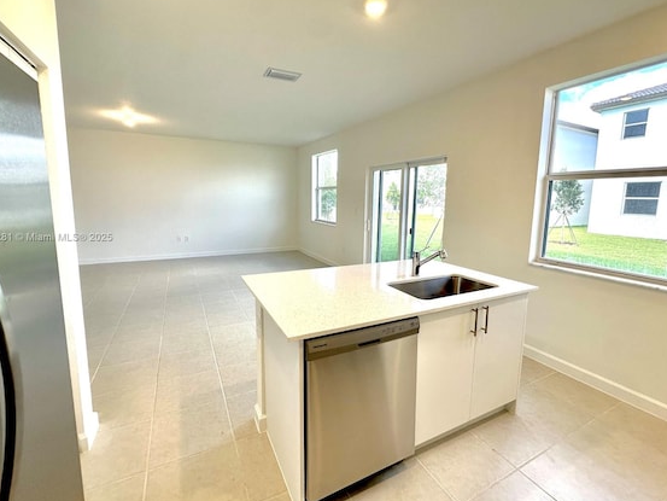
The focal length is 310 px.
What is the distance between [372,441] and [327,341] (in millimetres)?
602

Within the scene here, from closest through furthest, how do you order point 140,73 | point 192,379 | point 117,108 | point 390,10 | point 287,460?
point 287,460 < point 390,10 < point 192,379 < point 140,73 < point 117,108

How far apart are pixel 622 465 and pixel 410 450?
1180 mm

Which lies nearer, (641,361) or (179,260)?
(641,361)

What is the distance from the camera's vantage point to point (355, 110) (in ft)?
13.9

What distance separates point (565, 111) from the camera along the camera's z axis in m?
2.42

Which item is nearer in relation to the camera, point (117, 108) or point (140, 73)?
point (140, 73)

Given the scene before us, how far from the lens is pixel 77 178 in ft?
19.4

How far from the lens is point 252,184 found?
7225 millimetres

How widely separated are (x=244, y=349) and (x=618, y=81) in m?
3.72

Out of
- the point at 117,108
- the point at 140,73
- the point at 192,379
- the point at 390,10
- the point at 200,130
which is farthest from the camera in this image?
the point at 200,130

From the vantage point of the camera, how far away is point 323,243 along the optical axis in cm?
653

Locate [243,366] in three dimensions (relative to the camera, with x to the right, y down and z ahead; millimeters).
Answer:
(-755, 969, 2650)

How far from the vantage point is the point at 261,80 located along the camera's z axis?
3.18 metres

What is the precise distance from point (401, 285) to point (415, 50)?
1.96 metres

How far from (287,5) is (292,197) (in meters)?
5.82

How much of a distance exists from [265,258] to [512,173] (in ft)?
17.0

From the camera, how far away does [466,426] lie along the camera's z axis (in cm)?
193

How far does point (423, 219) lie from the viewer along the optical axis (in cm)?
405

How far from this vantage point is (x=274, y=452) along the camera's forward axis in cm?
177

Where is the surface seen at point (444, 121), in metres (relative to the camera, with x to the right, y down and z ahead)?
(1.28, -1.49, 3.40)

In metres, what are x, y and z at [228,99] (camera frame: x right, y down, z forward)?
(-1.32, -1.92, 3.85)

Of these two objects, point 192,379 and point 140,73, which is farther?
point 140,73
